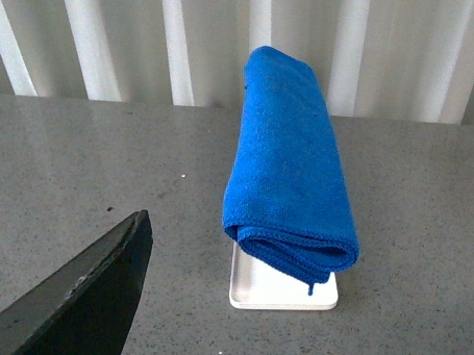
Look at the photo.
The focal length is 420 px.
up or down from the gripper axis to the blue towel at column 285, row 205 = Down.
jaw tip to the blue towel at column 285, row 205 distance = 8.4 inches.
